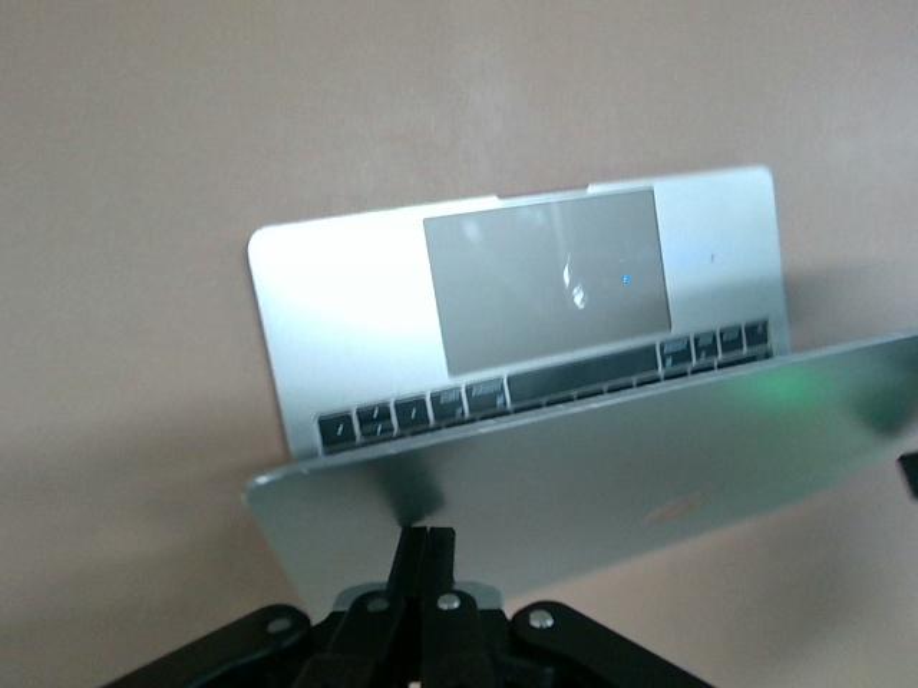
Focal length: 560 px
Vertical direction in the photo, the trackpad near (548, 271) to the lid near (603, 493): down.
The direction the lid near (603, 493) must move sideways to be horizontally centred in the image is left.
